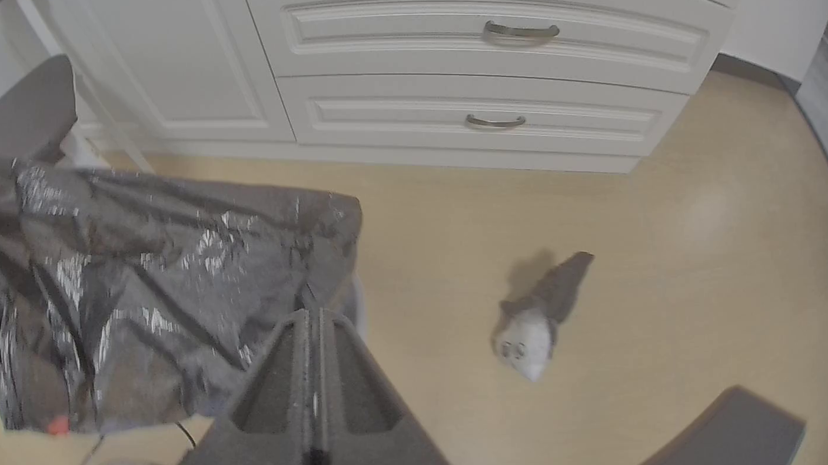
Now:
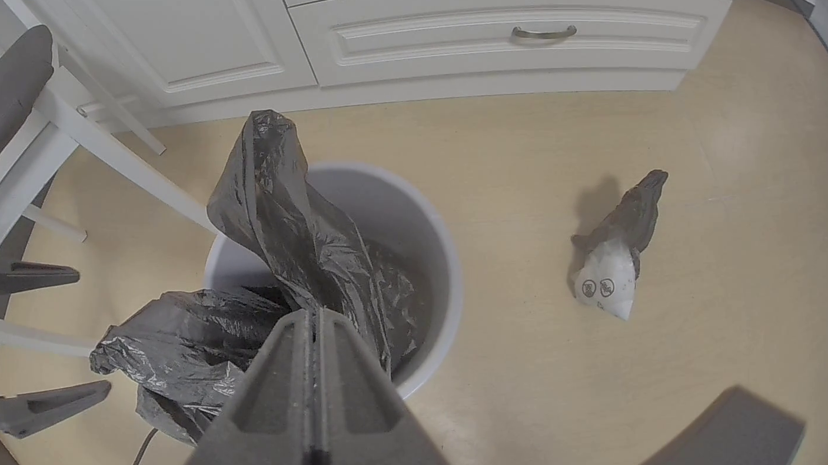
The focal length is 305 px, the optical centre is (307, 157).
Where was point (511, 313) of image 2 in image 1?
[434, 361]
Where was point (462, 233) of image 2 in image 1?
[402, 287]
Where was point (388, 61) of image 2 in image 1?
[356, 130]
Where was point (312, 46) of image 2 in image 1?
[293, 110]
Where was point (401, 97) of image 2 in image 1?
[368, 159]
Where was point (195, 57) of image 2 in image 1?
[193, 103]
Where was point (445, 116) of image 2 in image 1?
[404, 181]
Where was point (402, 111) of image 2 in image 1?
[368, 172]
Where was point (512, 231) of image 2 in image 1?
[446, 290]
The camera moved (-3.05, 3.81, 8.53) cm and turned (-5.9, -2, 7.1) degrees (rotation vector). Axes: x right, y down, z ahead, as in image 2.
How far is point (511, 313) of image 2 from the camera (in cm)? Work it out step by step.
Match in image 1: (434, 361)
Lens distortion: too large to triangulate
Estimated depth ≈ 35.8 cm
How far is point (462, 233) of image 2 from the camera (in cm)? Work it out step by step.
Match in image 1: (402, 287)
Lens distortion: too large to triangulate
Estimated depth ≈ 44.3 cm
